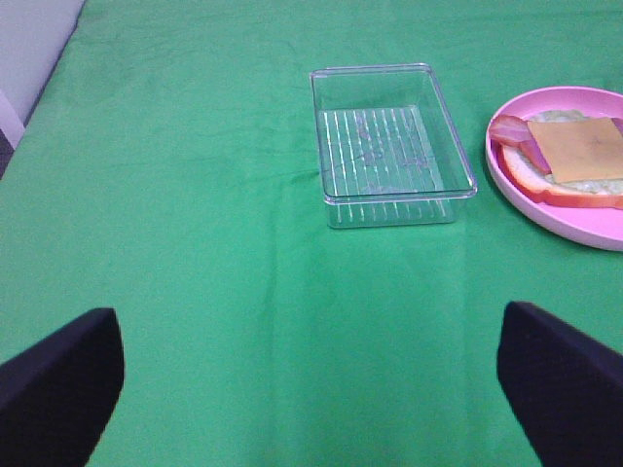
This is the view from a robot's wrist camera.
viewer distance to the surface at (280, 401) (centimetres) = 34.9
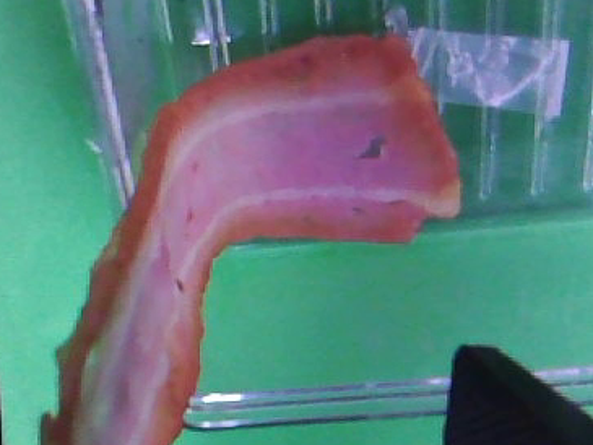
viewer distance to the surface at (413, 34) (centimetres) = 16.5
